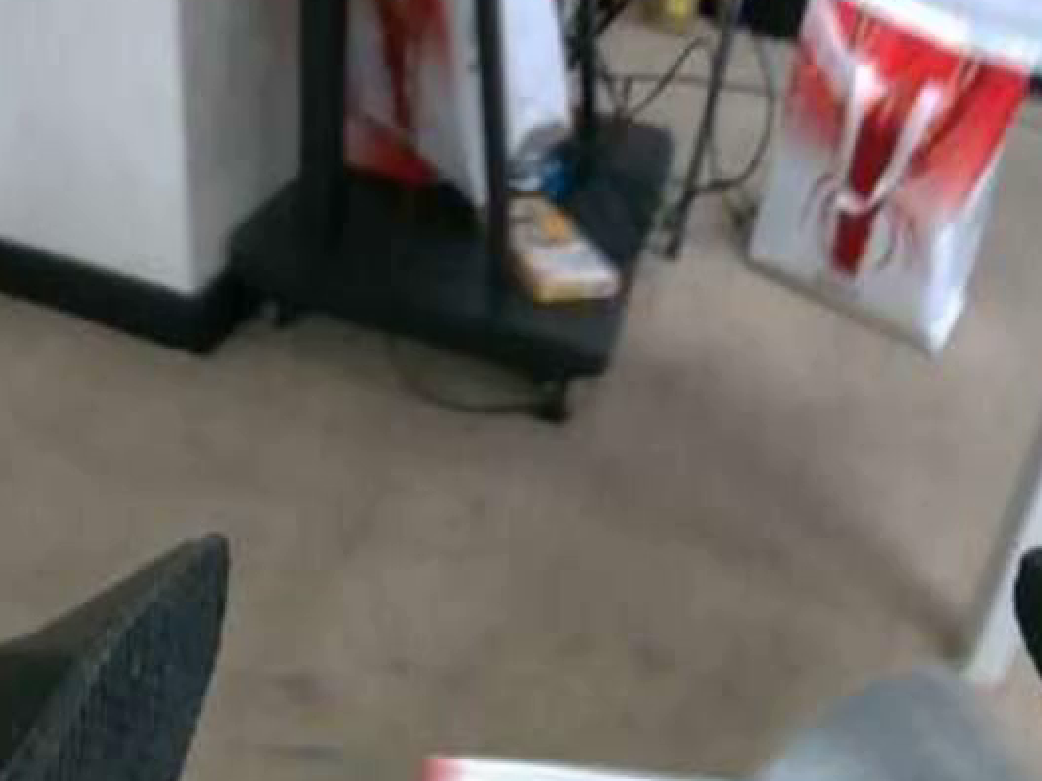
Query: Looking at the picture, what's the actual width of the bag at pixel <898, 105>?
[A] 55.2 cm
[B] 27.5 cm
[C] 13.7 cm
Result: B
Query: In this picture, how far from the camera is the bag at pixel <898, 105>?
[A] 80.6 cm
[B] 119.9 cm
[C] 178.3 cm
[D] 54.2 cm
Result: B
